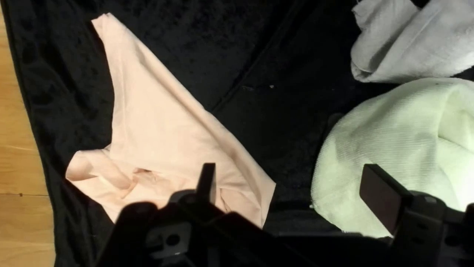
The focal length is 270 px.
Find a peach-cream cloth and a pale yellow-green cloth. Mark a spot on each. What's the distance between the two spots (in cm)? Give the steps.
Peach-cream cloth: at (159, 118), depth ≈ 32.0 cm
Pale yellow-green cloth: at (377, 141), depth ≈ 27.2 cm
Difference across the image ≈ 23.4 cm
Depth difference = 32.0 − 27.2 = 4.8 cm
Straight-line distance = √(difference across the image² + depth difference²) = √(23.4² + 4.8²) = 23.9 cm
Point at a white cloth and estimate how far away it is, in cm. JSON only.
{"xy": [414, 44], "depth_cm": 27.8}
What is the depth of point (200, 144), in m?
0.323
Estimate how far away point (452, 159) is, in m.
0.254
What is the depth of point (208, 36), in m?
0.319
